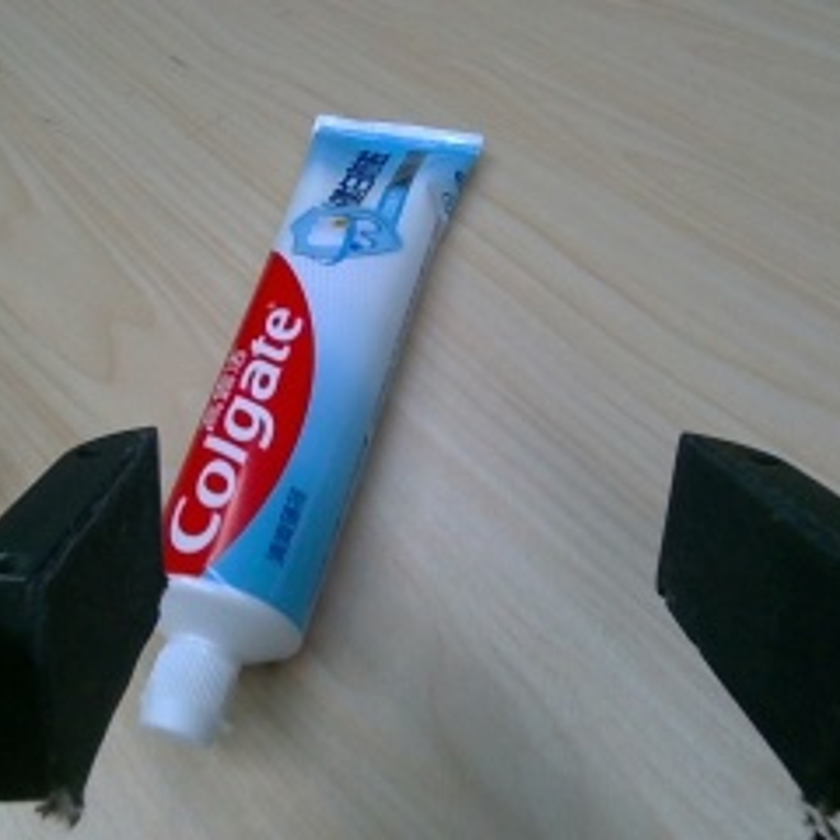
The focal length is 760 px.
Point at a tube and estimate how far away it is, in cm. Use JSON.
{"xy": [313, 400], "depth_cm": 17.7}
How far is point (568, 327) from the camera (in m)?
0.224
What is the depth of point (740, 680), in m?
0.084
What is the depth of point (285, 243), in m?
0.215
